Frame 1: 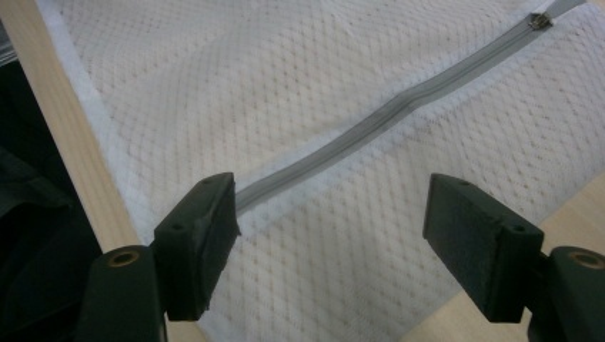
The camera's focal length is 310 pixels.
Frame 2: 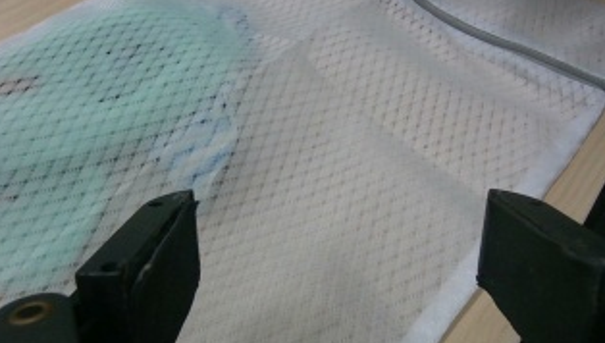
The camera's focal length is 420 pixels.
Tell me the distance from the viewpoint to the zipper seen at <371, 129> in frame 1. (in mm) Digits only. 161
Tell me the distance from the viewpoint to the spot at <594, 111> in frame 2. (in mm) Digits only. 237
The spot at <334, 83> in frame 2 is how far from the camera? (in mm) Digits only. 241
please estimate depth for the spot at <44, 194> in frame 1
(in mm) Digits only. 201
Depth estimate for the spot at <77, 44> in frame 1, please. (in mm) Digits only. 199
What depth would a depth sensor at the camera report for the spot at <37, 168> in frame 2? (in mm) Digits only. 180
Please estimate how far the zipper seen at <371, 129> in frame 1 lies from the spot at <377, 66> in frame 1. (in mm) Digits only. 42
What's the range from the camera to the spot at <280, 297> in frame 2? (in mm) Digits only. 170
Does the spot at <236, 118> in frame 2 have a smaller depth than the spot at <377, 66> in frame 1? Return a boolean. False
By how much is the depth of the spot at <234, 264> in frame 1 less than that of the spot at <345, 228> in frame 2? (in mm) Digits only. 52
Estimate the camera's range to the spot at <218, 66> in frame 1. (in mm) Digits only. 185
